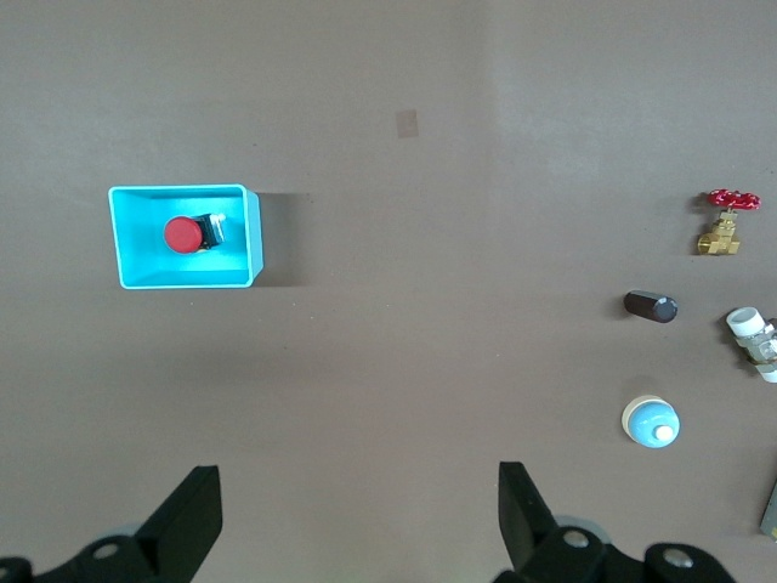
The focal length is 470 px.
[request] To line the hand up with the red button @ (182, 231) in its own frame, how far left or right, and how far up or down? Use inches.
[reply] 8.1 inches left, 4.0 inches up
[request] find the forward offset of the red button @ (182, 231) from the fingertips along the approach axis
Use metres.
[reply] Around 0.329 metres
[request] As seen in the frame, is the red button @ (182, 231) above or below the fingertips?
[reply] Above
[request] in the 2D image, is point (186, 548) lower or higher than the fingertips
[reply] Lower
